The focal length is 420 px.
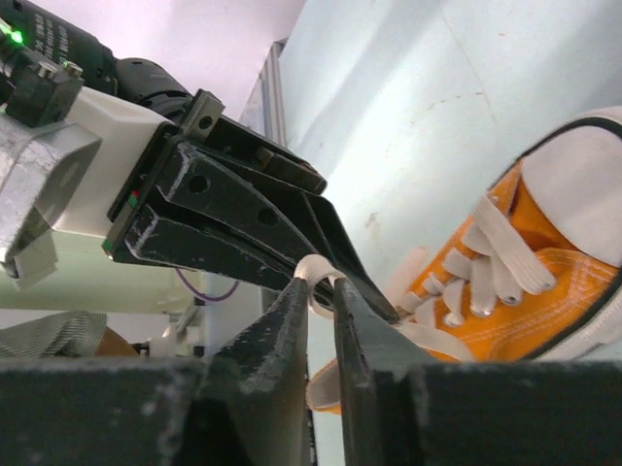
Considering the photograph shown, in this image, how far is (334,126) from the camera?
1.557 feet

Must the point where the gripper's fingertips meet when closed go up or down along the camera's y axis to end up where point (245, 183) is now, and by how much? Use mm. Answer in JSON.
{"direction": "up", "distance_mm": 39}

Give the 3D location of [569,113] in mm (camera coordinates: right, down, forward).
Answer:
(137, -64, 216)

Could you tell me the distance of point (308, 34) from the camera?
1.901ft

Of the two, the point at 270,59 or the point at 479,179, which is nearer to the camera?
the point at 479,179

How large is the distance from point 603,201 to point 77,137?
190 mm

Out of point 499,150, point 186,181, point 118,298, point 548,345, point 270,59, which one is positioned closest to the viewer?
point 186,181

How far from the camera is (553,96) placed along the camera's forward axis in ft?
0.739

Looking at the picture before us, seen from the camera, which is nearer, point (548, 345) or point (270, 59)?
point (548, 345)

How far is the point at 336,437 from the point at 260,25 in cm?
61.6

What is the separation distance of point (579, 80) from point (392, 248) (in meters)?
0.179

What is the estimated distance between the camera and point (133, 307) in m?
2.307

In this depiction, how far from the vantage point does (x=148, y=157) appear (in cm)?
17.0

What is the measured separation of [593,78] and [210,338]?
0.850 m

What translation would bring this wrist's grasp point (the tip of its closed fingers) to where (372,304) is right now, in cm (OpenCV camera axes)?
(2.6, 1.6, 4.9)

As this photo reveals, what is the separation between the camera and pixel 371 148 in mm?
396

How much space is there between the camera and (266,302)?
1.984ft

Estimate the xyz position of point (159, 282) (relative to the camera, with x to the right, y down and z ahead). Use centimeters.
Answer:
(-76.0, 24.7, 212.0)

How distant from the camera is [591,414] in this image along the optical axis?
0.099 ft

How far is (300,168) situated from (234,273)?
0.066 meters

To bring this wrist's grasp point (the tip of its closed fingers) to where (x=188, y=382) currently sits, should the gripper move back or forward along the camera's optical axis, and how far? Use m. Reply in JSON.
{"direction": "back", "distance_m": 0.115}

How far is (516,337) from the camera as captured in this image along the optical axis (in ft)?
0.629

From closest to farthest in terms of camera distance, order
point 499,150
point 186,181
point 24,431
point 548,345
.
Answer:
point 24,431, point 186,181, point 548,345, point 499,150

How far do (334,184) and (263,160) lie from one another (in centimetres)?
25.9

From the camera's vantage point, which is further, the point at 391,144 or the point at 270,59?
the point at 270,59

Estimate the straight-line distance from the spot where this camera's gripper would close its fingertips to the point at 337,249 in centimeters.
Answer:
7.2

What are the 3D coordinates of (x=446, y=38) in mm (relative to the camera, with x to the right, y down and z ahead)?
(103, -148, 313)
